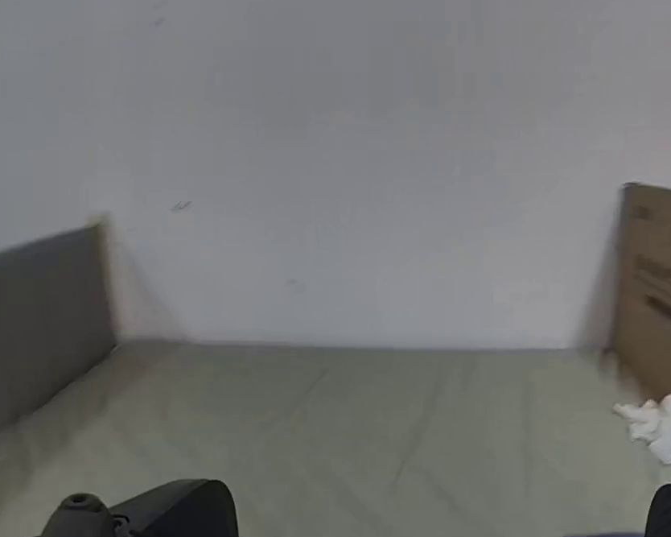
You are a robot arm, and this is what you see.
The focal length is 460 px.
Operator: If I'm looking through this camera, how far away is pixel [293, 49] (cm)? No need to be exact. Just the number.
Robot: 115
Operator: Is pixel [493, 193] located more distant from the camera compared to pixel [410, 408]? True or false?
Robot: True
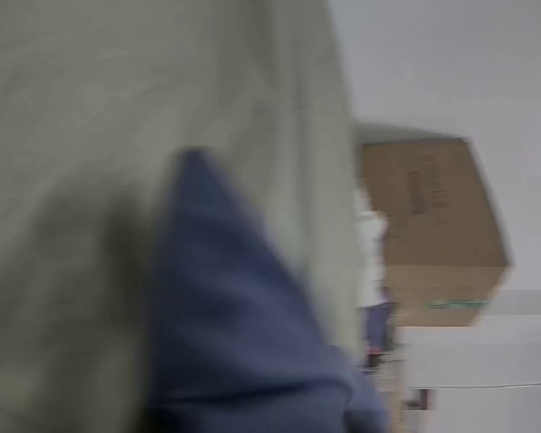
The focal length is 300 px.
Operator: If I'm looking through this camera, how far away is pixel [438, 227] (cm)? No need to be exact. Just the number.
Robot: 86
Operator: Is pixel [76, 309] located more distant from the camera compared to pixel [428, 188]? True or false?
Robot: False
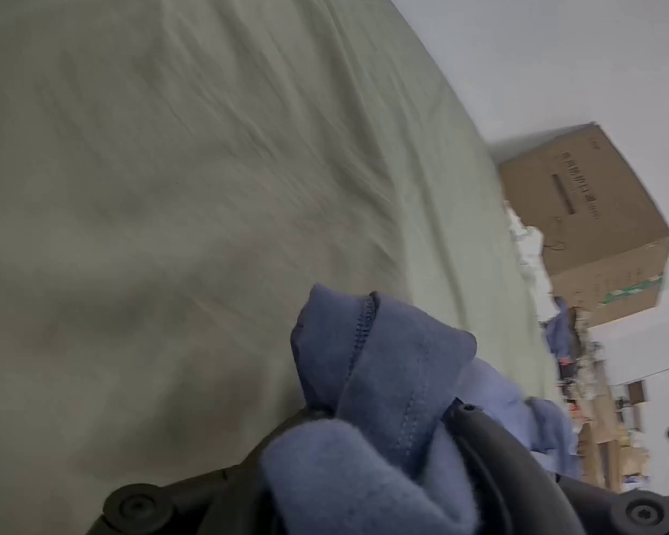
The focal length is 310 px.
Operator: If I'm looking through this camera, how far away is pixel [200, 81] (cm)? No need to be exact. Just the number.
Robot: 15
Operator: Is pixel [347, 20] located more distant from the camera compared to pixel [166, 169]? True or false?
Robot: True
